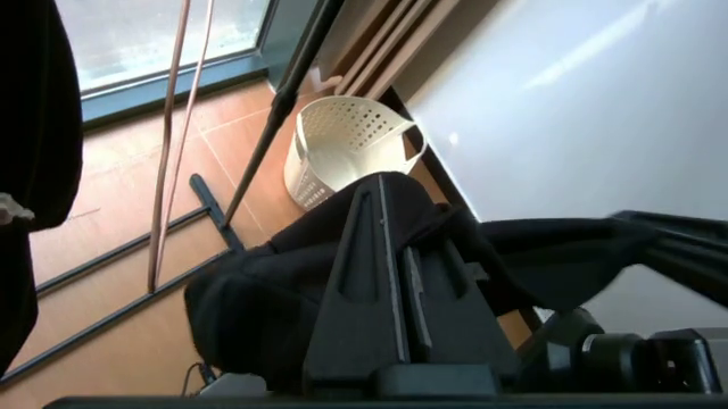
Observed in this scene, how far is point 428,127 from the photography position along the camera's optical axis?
1510mm

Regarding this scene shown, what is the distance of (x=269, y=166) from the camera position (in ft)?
4.420

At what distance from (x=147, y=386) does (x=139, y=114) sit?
831 mm

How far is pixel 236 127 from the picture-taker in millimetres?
1333

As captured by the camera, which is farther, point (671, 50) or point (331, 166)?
point (331, 166)

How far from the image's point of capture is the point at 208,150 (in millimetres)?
1271

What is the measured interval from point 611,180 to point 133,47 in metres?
1.513

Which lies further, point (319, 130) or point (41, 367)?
point (319, 130)

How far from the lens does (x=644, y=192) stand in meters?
1.039

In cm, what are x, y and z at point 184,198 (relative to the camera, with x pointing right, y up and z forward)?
(-56.2, 1.6, 119.7)

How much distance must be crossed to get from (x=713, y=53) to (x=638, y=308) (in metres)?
0.763

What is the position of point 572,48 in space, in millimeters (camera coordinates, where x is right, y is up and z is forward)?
(591, 429, 1019)

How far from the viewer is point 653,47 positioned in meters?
0.896

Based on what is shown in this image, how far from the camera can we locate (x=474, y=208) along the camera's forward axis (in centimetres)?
151.9

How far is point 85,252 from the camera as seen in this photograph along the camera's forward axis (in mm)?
1047

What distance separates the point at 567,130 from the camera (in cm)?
112.0

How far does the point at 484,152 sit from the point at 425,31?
0.480 meters

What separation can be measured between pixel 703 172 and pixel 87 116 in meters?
1.709

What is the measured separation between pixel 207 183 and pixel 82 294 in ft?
1.534

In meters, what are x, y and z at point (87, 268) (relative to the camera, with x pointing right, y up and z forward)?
(-0.761, -0.184, 1.033)
